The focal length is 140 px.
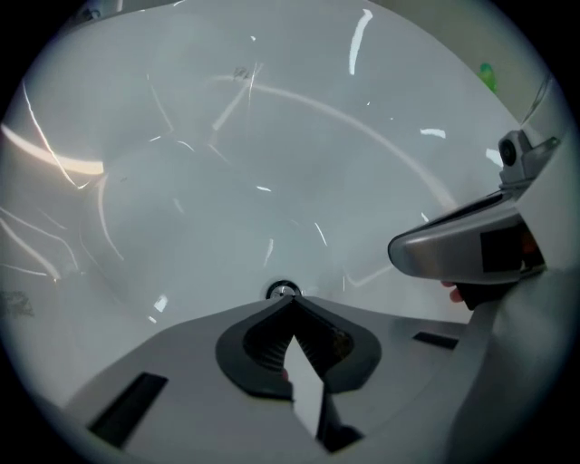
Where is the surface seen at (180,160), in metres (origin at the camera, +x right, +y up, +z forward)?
(-0.264, 0.165, 0.255)

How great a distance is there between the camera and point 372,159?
0.18 metres

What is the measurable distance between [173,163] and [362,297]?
1.685ft

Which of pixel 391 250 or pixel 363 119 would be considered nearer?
pixel 391 250

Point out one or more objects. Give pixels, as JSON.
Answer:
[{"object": "drain stopper", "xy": [283, 291]}]

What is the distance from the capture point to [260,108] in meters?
0.20

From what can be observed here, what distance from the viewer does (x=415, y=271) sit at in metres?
0.07

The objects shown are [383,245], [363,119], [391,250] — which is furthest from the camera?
[383,245]

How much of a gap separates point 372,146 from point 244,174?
23.2cm

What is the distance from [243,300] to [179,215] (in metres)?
0.20

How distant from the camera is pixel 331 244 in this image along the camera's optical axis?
0.25 meters

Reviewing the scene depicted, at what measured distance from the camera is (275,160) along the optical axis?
0.777ft

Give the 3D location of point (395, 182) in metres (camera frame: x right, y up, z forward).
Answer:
(0.158, 0.072, 0.172)

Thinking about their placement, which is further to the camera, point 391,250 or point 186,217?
point 186,217

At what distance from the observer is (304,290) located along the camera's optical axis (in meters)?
0.23

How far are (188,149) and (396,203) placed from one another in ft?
1.48

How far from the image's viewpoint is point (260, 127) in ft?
0.70

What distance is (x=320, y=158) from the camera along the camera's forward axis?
0.692 feet
